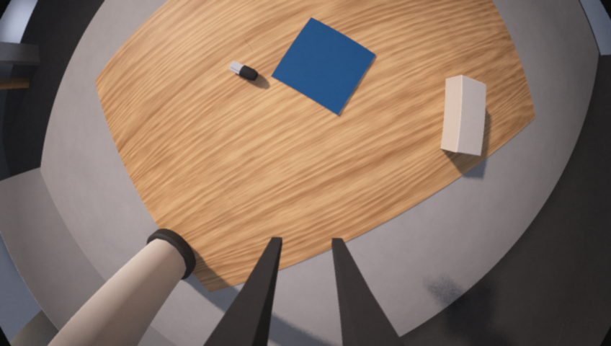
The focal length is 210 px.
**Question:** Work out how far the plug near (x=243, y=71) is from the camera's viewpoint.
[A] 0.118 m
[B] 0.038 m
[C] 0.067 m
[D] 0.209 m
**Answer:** D

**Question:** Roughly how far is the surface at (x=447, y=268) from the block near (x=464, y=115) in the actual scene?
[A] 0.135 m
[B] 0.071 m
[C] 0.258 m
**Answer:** C

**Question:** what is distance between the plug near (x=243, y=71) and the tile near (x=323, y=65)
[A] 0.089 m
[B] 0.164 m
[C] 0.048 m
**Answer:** A

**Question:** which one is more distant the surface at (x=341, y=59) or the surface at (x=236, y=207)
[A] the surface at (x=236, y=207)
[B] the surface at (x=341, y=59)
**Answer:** A

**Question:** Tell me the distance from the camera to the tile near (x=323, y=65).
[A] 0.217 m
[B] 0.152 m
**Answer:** A

